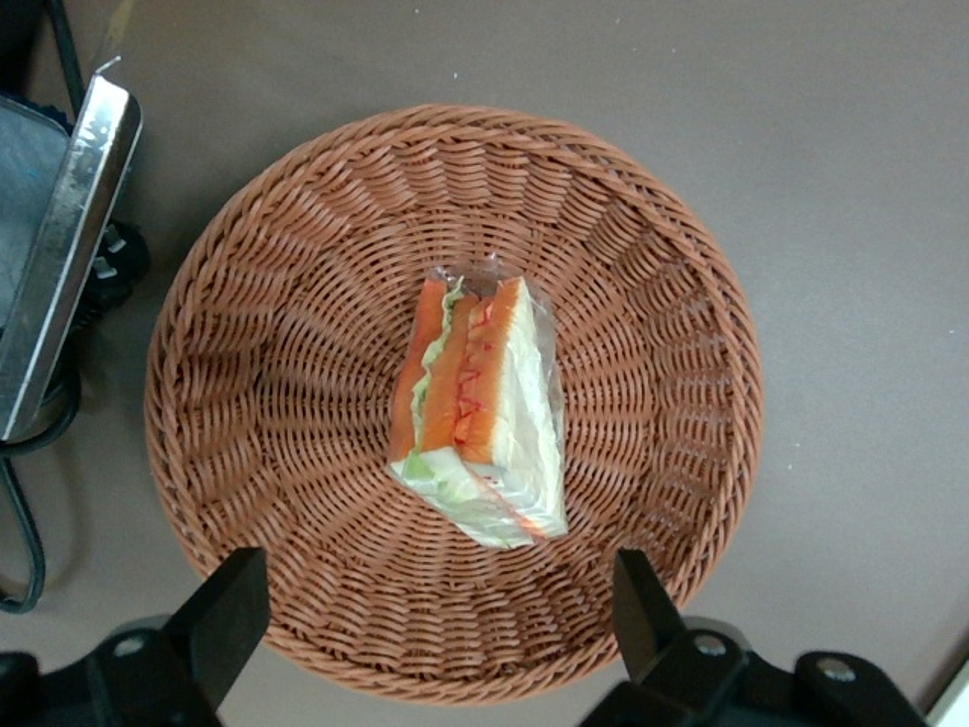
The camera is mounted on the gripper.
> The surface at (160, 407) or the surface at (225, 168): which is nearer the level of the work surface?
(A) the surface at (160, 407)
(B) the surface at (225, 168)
(B) the surface at (225, 168)
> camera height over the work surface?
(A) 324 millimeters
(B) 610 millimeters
(A) 324 millimeters
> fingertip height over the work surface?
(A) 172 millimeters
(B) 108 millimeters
(A) 172 millimeters
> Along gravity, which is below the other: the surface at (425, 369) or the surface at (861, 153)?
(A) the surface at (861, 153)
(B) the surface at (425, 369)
(A) the surface at (861, 153)
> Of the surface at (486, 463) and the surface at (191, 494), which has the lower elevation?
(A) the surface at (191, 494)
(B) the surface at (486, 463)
(A) the surface at (191, 494)
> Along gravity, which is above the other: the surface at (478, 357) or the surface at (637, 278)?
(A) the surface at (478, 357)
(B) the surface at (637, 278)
(A) the surface at (478, 357)
